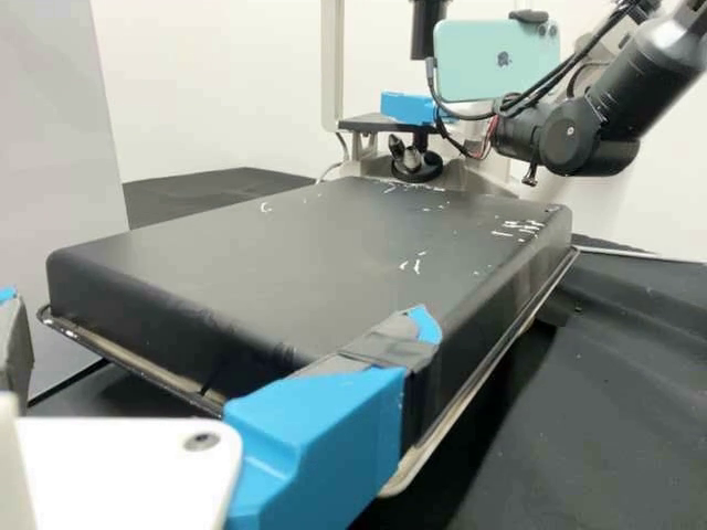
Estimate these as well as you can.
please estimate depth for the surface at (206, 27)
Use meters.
1.031m.
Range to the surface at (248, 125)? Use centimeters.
Approximately 110.4cm.
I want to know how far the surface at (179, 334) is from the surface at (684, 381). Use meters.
The distance is about 0.368m.
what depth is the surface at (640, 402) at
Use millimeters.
359mm from the camera.
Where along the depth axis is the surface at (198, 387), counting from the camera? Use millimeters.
About 254mm.
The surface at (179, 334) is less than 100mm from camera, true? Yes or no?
no
